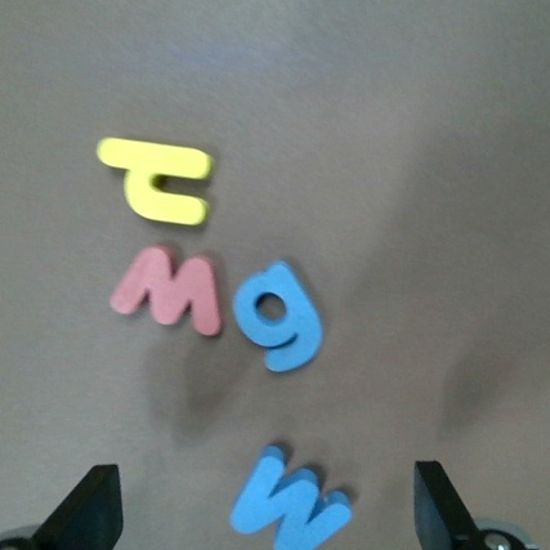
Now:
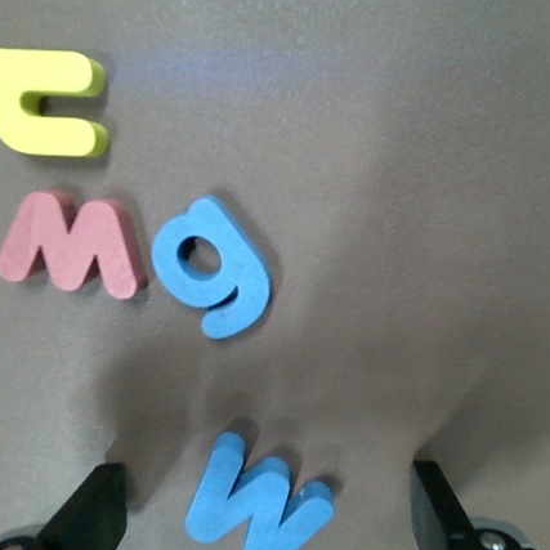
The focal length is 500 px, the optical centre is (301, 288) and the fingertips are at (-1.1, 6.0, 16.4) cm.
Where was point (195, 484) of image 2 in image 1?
[241, 487]
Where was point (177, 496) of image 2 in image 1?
[224, 495]
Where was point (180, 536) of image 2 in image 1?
[224, 528]
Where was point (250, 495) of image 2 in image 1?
[285, 498]
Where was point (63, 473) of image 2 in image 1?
[133, 472]
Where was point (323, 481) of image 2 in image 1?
[345, 490]
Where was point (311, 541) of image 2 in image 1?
[330, 538]
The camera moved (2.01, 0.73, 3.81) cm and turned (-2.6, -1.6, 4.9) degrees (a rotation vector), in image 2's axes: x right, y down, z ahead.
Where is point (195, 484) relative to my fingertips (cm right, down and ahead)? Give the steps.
In image 1: (241, 487)
Lens distortion: small
Without the rotation = (241, 487) rotated by (2.6, 1.6, -4.9) degrees = (272, 464)
Parallax in x = 272 - 195 = 77 px
Pixels from centre = 272 - 301 = -29 px
Depth = (focal length * move right - pixels from centre * move ahead) / parallax = (500 * 2.01 - (-29) * 3.81) / 77 = (1005 - (-110.49)) / 77 = 1115.49 / 77 = 14.5 cm
Right of the camera = (x - centre x) * depth / focal length = (195 - 301) * 14.5 / 500 = -3.1 cm
Down from the camera = (y - centre y) * depth / focal length = (484 - 288) * 14.5 / 500 = 5.7 cm
Offset = (right, down, depth) - fingertips = (-3.1, 5.7, 14.5) - (-1.1, 6.0, 16.4) = (-2.0, -0.3, -1.9) cm
Between the fingers? maybe
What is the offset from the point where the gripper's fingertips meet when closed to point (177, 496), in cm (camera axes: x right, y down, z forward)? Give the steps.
In image 1: (224, 495)
Lens distortion: small
Without the rotation = (224, 495) rotated by (2.6, 1.6, -4.9) degrees = (256, 473)
Parallax in x = 256 - 177 = 79 px
Pixels from centre = 256 - 301 = -45 px
Depth = (focal length * move right - pixels from centre * move ahead) / parallax = (500 * 2.01 - (-45) * 3.81) / 79 = (1005 - (-171.45)) / 79 = 1176.45 / 79 = 14.9 cm
Right of the camera = (x - centre x) * depth / focal length = (177 - 301) * 14.9 / 500 = -3.7 cm
Down from the camera = (y - centre y) * depth / focal length = (496 - 288) * 14.9 / 500 = 6.2 cm
Offset = (right, down, depth) - fingertips = (-3.7, 6.2, 14.9) - (-1.1, 6.0, 16.4) = (-2.6, 0.2, -1.5) cm
Between the fingers? maybe
